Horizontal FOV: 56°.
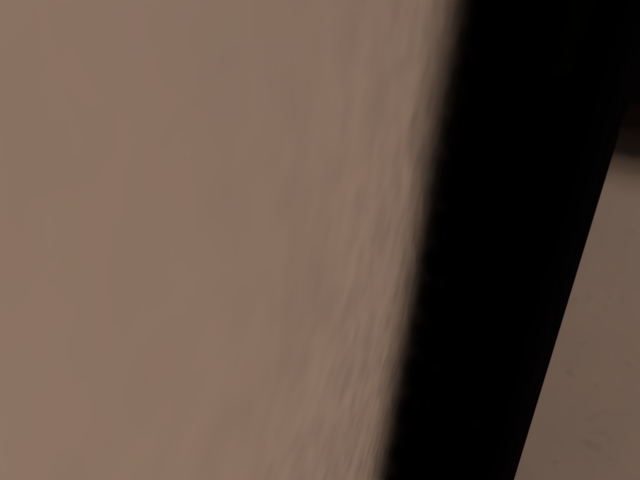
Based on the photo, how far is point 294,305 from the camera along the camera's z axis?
1.715 ft

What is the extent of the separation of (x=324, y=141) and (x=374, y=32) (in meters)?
0.136

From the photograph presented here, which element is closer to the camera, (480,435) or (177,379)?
(177,379)

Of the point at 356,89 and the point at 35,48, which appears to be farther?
the point at 356,89

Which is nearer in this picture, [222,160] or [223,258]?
[222,160]

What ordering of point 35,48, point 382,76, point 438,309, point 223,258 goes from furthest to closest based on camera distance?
point 438,309 > point 382,76 > point 223,258 > point 35,48

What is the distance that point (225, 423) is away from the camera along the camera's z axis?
436mm

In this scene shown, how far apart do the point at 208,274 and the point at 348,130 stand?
0.249 m

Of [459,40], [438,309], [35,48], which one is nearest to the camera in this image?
[35,48]

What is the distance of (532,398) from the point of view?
37.68 inches

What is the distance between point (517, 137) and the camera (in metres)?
2.585

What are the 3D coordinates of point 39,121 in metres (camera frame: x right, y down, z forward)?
(-0.098, -0.041, 0.210)

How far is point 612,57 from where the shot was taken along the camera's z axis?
1.011m

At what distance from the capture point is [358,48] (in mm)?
526

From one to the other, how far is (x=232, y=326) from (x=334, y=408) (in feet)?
1.331

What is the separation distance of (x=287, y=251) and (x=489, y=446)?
179.1 centimetres

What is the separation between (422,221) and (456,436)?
1550 mm

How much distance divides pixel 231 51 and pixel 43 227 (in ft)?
0.489

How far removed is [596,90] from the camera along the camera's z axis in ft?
3.862

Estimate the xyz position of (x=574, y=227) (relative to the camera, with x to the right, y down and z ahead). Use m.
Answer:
(0.403, -0.020, 0.952)

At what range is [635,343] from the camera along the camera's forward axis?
79.5 cm

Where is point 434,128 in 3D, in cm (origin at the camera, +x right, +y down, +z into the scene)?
(19.2, -18.7, 100.8)

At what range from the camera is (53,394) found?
0.250 metres
